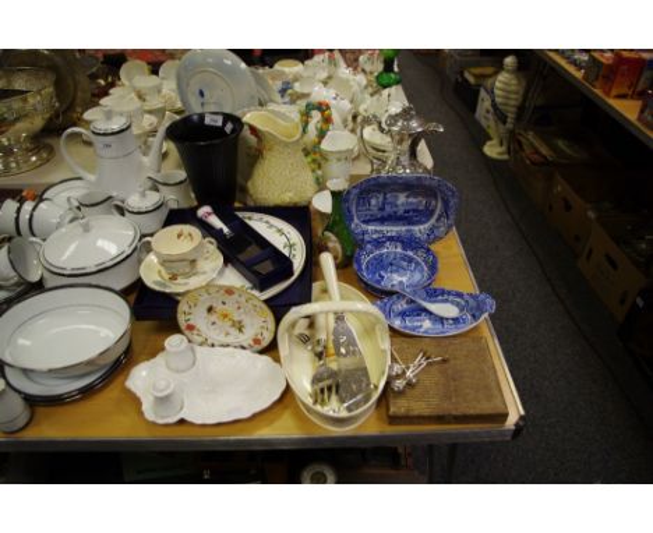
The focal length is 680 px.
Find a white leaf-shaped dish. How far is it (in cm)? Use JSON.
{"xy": [212, 385], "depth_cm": 112.1}
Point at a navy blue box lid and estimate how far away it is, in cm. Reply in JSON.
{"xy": [275, 303], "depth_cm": 117.9}
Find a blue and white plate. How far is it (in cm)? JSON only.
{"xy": [427, 320], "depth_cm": 124.4}
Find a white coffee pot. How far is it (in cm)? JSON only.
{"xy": [116, 155], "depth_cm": 135.3}
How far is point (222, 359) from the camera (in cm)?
114.8
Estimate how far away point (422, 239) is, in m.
1.391
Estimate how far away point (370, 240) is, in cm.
136.8
